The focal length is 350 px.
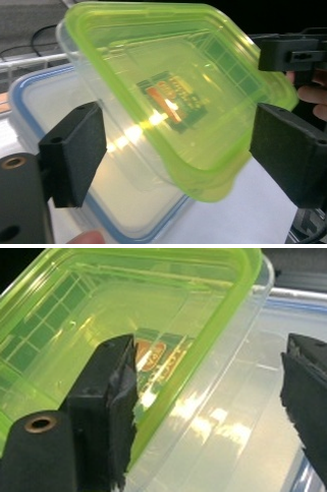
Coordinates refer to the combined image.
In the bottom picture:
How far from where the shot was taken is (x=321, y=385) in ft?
0.259

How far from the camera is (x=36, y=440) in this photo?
0.214 ft

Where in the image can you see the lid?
[107,333]

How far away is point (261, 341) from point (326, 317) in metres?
0.031

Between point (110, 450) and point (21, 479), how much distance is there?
0.023m

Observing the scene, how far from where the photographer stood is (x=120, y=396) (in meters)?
0.081

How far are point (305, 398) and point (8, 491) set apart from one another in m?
0.068

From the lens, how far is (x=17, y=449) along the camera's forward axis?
6.3cm

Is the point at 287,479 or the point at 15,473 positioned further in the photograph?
the point at 287,479

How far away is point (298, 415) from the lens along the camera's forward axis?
93 millimetres

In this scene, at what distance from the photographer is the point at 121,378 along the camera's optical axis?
8.8 cm

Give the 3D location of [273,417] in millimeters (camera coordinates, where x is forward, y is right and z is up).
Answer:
(142, 45, -19)

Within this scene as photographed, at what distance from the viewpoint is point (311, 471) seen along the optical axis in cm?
12.4

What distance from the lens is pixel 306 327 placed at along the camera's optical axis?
156 millimetres

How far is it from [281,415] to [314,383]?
62 mm

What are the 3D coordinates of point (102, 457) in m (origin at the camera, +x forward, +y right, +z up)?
(0.078, -0.013, -0.019)
